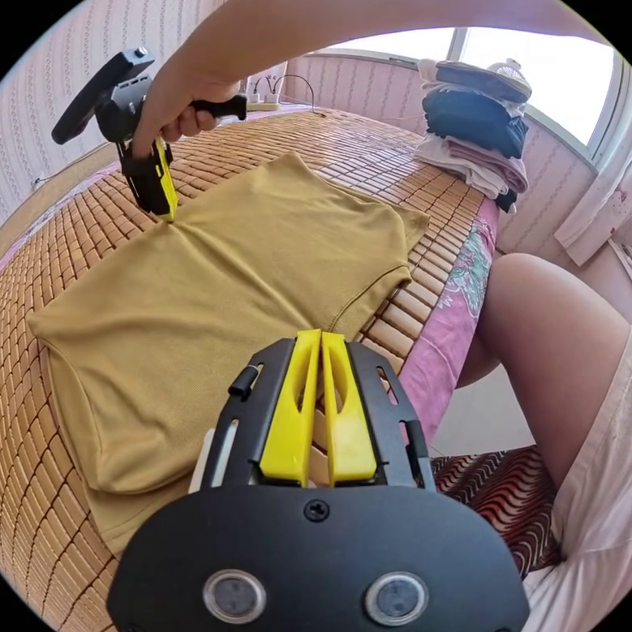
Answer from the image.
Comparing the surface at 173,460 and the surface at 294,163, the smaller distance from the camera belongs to the surface at 173,460.
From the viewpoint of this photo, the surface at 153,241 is 13 inches away.
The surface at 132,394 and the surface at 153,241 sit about 11 inches from each other.
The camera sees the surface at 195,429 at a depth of 8 inches.
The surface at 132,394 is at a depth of 8 inches.
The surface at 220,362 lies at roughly 9 inches from the camera.
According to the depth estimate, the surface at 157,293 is 11 inches from the camera.
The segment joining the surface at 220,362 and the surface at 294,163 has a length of 18 inches.
